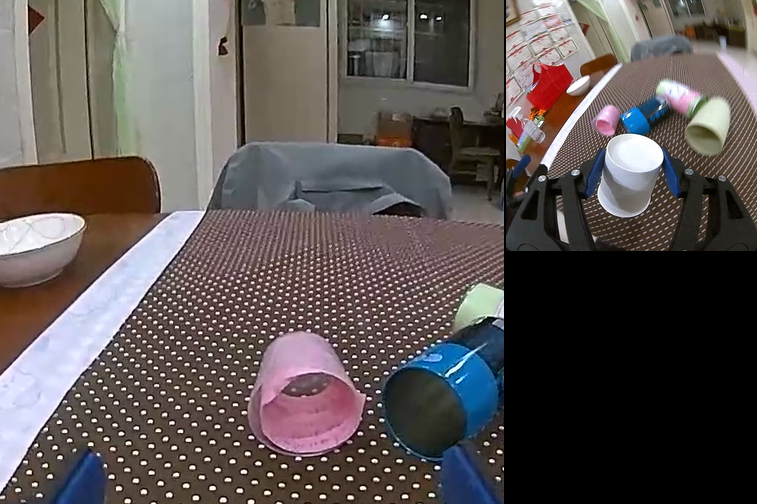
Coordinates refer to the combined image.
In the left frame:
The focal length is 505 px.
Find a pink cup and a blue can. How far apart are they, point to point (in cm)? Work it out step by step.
Pink cup: at (304, 398), depth: about 32.3 cm
Blue can: at (455, 394), depth: about 27.6 cm
Gap in the image plane: about 8.6 cm
Depth gap = 32.3 - 27.6 = 4.7 cm
Straight-line distance = sqrt(gap in the image plane^2 + depth gap^2) = sqrt(8.6^2 + 4.7^2) = 9.8 cm
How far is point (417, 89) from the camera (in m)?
4.516
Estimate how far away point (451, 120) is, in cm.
403.9
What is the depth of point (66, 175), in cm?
99.0
